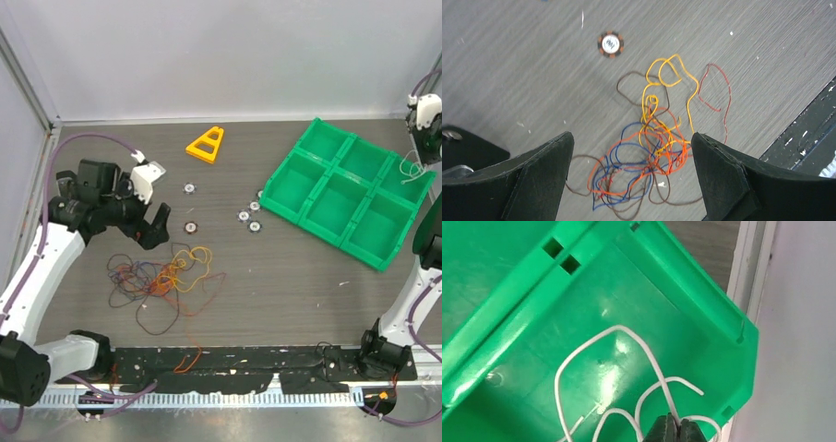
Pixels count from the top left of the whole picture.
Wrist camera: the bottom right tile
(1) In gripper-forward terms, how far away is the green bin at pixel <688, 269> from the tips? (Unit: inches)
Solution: 4.4
